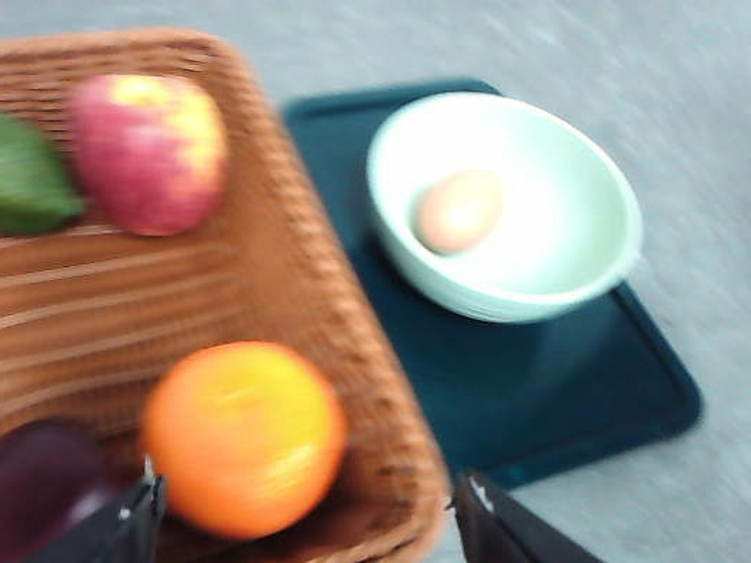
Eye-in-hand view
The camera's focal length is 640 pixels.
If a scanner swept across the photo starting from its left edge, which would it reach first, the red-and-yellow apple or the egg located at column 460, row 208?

The red-and-yellow apple

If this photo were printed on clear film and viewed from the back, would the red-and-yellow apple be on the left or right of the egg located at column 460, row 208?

Right

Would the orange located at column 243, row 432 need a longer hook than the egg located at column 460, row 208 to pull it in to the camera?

No

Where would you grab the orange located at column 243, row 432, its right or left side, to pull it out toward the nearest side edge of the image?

Left

